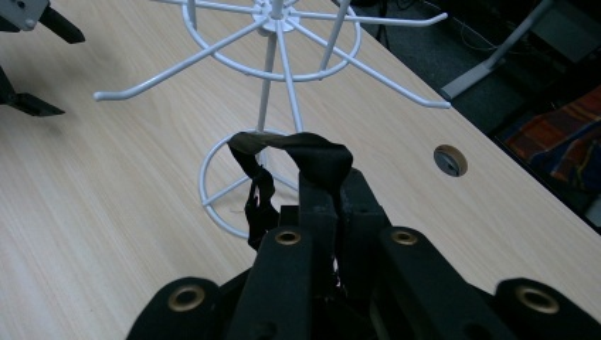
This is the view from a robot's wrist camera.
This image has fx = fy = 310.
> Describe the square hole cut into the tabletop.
The hole is round, not square.
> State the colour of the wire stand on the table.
The wire stand is white.
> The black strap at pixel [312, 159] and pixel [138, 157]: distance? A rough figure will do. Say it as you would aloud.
Twelve inches
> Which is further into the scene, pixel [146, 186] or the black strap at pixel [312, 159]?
Pixel [146, 186]
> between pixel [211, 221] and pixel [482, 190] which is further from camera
Pixel [482, 190]
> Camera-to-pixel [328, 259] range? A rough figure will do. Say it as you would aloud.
Three inches
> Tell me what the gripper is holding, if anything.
The gripper is holding a looped black strap between its jaws.
